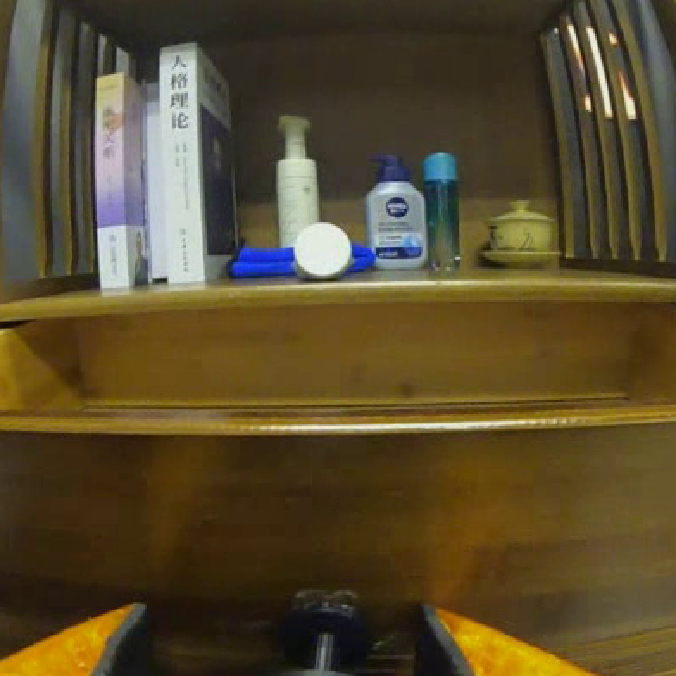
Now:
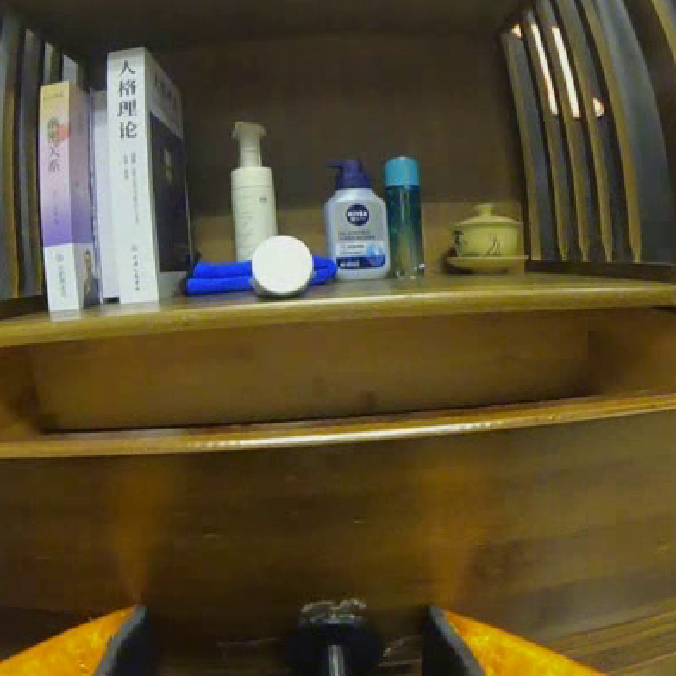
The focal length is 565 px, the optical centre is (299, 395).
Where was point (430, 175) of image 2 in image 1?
[468, 170]
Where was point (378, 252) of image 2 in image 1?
[415, 243]
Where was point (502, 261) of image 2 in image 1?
[535, 256]
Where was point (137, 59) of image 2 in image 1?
[188, 54]
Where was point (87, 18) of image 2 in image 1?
[139, 12]
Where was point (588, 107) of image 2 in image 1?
[621, 109]
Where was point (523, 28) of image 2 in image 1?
[561, 31]
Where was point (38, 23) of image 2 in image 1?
[93, 16]
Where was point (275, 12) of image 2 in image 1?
[321, 11]
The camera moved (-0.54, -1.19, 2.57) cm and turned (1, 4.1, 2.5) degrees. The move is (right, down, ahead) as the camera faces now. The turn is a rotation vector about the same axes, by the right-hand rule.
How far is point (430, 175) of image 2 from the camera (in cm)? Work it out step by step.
Same point in image 1: (468, 170)
Lens distortion: too large to triangulate
Depth by eye ≈ 60.0 cm
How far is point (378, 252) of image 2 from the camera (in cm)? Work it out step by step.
Same point in image 1: (415, 243)
Lens distortion: too large to triangulate
Depth by eye ≈ 52.3 cm
